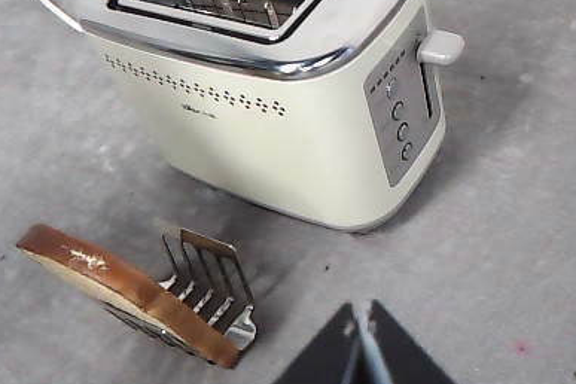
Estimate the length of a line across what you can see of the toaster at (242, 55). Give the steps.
Actual span ≈ 26.8 cm
Endpoints: (79, 22), (441, 97)
Span in the image = √((441 - 79)² + (97 - 22)²) = 370 px
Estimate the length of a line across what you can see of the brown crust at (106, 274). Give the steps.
Actual span ≈ 16.3 cm
Endpoints: (30, 229), (238, 353)
Span in the image = √((238 - 30)² + (353 - 229)²) = 242 px
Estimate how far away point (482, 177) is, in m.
0.538
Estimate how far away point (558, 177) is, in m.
0.522
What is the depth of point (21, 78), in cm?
76.1
